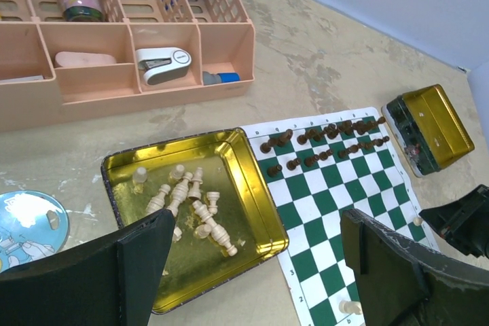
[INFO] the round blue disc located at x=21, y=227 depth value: 11.3 inches
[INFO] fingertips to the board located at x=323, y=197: 13.2 inches
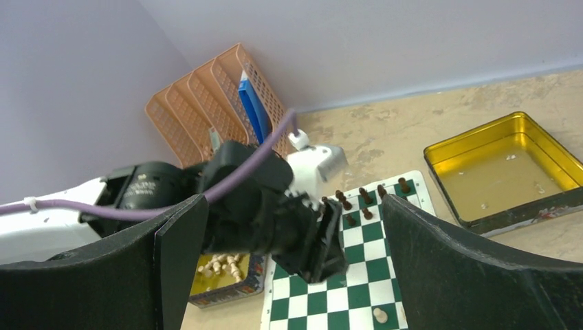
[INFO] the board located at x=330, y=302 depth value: 19.4 inches
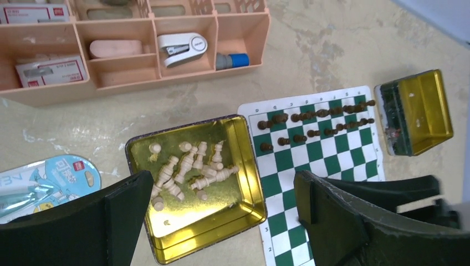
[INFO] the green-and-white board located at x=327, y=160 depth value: 18.9 inches
